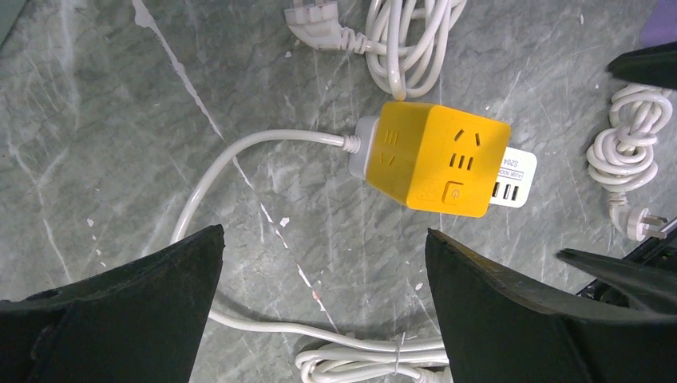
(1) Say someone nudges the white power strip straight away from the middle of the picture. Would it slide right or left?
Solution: Right.
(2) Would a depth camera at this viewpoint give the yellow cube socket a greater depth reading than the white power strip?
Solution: No.
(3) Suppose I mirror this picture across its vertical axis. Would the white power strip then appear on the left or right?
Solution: Left.
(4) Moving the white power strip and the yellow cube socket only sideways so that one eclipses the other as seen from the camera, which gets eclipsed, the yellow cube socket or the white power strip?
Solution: The white power strip.
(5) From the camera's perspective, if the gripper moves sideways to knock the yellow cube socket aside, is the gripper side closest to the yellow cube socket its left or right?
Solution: Right.
